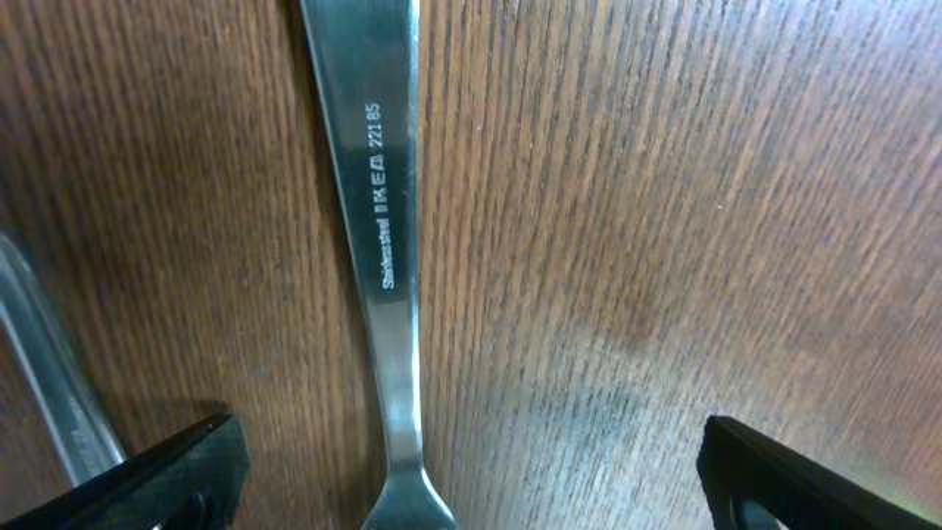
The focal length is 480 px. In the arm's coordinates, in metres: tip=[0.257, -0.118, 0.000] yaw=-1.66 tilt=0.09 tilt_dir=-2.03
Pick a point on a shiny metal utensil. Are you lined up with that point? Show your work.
Shiny metal utensil: pixel (361, 31)
Where the gripper would land: (461, 395)
Gap right in the image ≈ -0.015 m
Gap up in the image ≈ 0.073 m
Image right, in the arm's axes = (cos(yaw), sin(yaw)) = (cos(-1.66), sin(-1.66)) = (-0.089, -0.996)
Image up, in the arm's axes = (-sin(yaw), cos(yaw)) = (0.996, -0.089)
Move = gap right × image right + gap up × image up = -0.015 × (-0.089, -0.996) + 0.073 × (0.996, -0.089) = (0.074, 0.008) m
Target = tip + move = (0.257, -0.118) + (0.074, 0.008) = (0.331, -0.110) m
Distance to move = √(0.074² + 0.008²) = 0.074 m
Lined up (within 0.02 m)? 0.074 ≥ 0.02, so no
